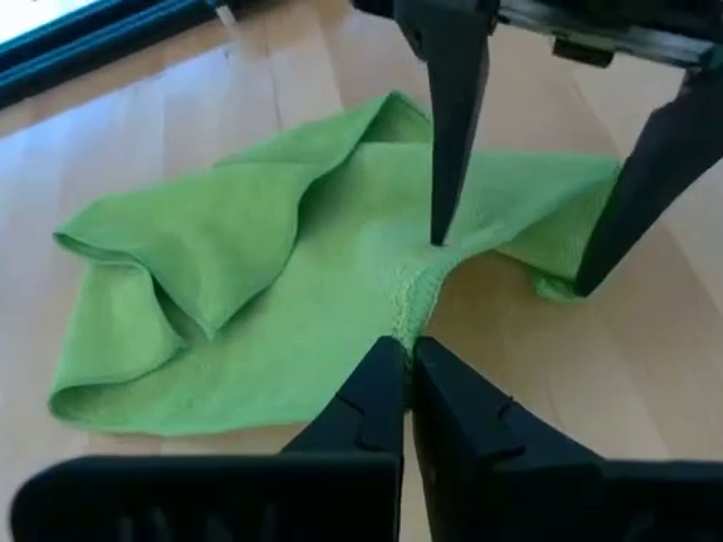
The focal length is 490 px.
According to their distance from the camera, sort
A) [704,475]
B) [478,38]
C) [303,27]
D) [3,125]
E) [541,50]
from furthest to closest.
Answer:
[3,125] > [303,27] > [541,50] > [478,38] > [704,475]

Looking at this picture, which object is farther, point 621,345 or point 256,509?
point 621,345

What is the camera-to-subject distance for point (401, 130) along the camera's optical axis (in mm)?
307

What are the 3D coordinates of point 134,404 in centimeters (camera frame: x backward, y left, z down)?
(-27.3, 12.7, 7.5)

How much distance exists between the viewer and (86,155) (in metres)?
0.40

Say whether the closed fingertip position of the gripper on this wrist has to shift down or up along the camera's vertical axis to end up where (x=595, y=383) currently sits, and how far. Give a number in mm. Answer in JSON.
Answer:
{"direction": "down", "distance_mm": 30}

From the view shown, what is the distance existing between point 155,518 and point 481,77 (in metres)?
0.15

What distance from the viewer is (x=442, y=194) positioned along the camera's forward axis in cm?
17.1

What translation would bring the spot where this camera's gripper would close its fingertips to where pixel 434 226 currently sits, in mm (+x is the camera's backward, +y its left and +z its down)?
(-70, -15, -36)

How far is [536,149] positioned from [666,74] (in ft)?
0.28

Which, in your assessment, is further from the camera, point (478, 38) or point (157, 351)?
point (157, 351)

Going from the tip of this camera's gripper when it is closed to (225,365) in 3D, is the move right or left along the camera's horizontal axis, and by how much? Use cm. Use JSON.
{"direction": "left", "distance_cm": 8.7}

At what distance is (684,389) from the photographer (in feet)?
0.66

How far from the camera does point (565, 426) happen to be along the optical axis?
0.21m

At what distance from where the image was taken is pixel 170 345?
0.28 metres

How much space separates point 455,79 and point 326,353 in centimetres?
15.0

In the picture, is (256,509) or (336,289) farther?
(336,289)

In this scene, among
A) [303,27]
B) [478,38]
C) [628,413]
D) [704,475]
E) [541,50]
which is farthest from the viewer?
[303,27]

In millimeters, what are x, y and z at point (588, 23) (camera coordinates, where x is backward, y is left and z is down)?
(-152, -71, -78)

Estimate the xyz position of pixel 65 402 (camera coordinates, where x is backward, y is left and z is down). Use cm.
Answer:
(-28.3, 17.2, 7.7)

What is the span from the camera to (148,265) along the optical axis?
0.964ft

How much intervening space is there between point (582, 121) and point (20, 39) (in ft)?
1.72

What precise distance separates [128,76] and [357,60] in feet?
0.73

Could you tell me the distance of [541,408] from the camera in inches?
8.48

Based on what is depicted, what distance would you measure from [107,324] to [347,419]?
27.7cm

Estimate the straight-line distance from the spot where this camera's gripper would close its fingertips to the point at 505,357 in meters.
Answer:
0.14

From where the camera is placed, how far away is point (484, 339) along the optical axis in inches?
9.34
